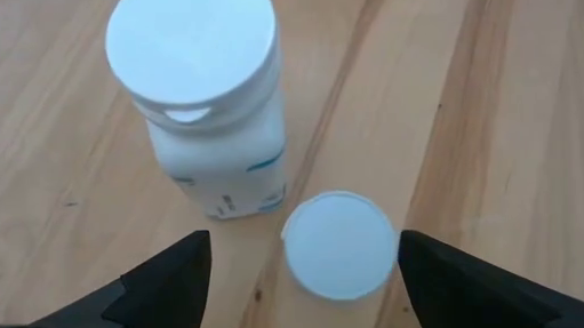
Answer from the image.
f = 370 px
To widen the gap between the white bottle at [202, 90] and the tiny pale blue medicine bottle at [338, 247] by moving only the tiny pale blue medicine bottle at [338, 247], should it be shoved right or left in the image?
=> Right
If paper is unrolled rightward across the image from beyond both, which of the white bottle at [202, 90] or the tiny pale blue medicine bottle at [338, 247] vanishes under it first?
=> The white bottle
